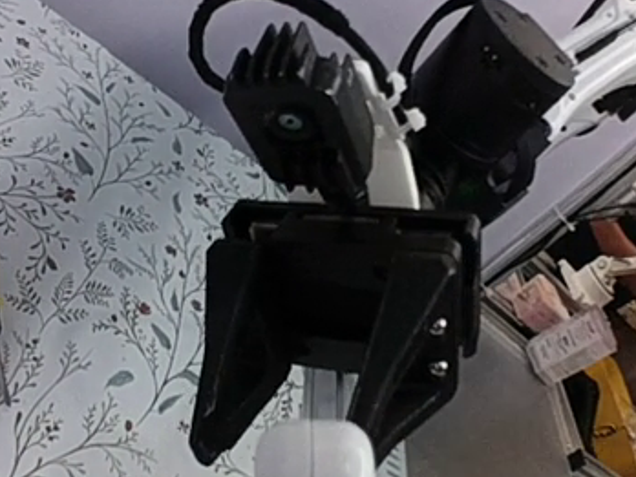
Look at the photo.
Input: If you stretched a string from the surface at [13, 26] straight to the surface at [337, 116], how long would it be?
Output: Approximately 54.1 centimetres
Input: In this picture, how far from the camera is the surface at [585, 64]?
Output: Approximately 41.0 centimetres
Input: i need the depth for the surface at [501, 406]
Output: Approximately 79.2 centimetres
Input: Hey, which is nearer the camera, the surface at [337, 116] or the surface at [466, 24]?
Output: The surface at [337, 116]
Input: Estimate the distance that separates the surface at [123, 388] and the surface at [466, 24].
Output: Approximately 31.1 centimetres
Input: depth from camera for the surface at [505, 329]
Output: Approximately 99.0 centimetres
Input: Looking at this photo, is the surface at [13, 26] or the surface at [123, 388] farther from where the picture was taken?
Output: The surface at [13, 26]
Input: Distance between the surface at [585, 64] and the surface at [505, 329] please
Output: Approximately 65.2 centimetres
